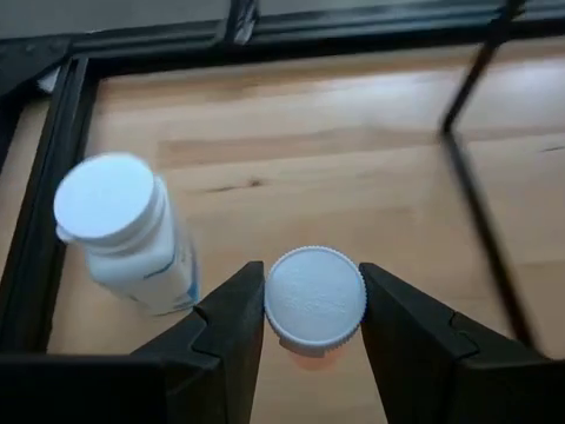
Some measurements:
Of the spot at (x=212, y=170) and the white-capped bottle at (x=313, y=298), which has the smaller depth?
The white-capped bottle at (x=313, y=298)
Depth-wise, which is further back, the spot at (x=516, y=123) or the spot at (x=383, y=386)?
The spot at (x=516, y=123)
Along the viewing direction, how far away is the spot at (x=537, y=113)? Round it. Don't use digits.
Twenty-seven centimetres
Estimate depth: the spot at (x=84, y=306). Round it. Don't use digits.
Twenty-one centimetres
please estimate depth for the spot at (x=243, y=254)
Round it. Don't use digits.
Twenty-two centimetres
